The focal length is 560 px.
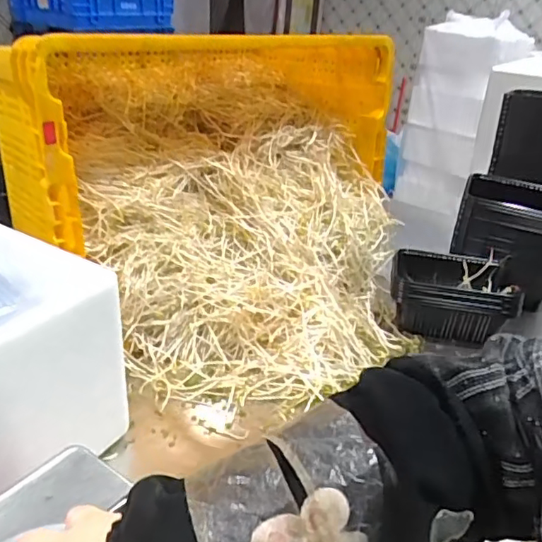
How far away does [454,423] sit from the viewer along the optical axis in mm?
284

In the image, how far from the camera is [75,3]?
2224mm

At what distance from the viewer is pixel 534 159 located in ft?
3.56

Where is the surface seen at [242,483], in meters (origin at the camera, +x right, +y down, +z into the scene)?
(-0.015, 0.107, 0.282)

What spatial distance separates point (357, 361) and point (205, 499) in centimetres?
49.9

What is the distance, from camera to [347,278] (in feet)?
2.83

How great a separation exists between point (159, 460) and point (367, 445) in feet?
1.23

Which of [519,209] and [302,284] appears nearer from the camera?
[302,284]

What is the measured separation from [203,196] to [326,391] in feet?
1.08

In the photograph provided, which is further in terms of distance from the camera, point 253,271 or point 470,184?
point 470,184

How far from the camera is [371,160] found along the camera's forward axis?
3.157 feet

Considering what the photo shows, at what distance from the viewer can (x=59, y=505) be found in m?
0.41

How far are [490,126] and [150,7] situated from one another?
1.68 meters

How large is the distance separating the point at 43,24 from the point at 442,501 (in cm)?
260.7

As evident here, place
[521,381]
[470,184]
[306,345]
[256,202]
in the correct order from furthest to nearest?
[470,184]
[256,202]
[306,345]
[521,381]

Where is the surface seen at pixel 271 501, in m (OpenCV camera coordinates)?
(0.000, 0.111, 0.272)

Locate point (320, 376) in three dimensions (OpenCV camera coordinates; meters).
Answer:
(0.062, 0.133, 0.707)

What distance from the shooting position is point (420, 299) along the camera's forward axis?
802mm

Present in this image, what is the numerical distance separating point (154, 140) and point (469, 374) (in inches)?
24.63

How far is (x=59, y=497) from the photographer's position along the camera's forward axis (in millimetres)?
418

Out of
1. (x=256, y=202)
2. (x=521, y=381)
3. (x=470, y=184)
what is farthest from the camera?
(x=470, y=184)

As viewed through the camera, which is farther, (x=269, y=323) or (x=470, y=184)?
(x=470, y=184)

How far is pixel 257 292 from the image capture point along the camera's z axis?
75.3 centimetres
